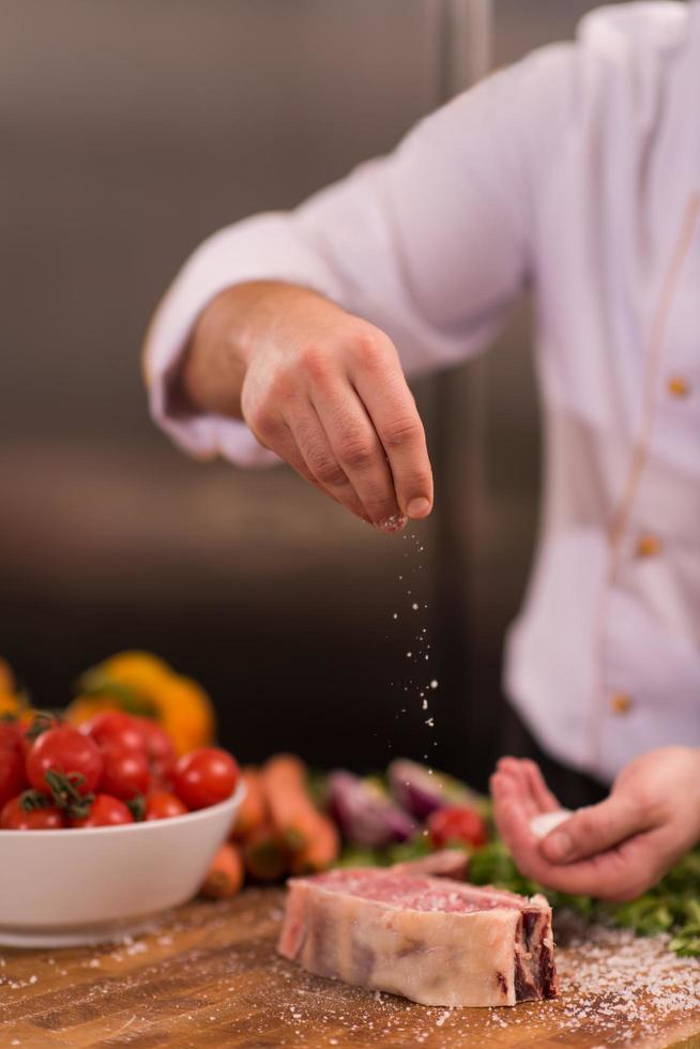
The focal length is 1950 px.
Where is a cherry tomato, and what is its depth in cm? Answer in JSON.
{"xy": [64, 758], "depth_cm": 111.5}
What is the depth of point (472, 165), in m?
1.326
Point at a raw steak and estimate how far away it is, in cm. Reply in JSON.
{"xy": [422, 937], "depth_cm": 103.3}
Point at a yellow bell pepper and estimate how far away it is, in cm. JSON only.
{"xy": [148, 697], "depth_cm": 145.3}
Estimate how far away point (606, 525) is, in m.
1.375
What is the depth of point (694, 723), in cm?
131.7
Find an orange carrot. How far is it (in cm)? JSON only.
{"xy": [291, 803], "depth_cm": 130.5}
